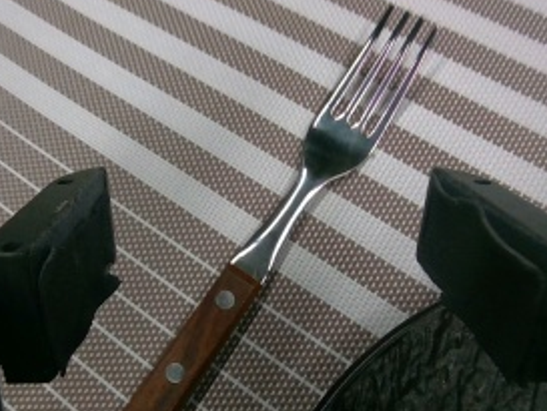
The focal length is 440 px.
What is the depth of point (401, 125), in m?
0.159
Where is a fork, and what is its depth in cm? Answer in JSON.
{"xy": [353, 119], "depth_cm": 16.1}
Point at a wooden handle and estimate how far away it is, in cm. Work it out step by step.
Pixel: (163, 391)
Opposite edges: (162, 354), (199, 379)
Size in pixels = sqrt((199 - 162)^2 + (379 - 354)^2) = 45 px
Actual size: about 1.4 cm
Depth = focal length * actual size / size in pixels = 440 * 1.4 / 45 = 13.7 cm
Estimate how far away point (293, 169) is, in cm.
15.9
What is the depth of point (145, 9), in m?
0.186
